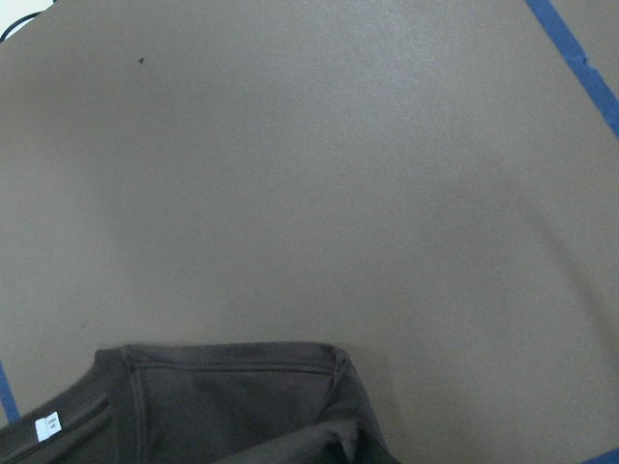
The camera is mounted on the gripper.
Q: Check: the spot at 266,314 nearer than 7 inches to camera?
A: No.
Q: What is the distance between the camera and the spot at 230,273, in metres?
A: About 0.266 metres.
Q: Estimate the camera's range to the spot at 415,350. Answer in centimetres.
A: About 23.7 centimetres.
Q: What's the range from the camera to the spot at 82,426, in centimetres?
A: About 28.0 centimetres.
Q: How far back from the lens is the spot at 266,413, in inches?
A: About 9.8 inches.
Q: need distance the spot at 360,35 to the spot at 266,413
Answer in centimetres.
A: About 22.3 centimetres.
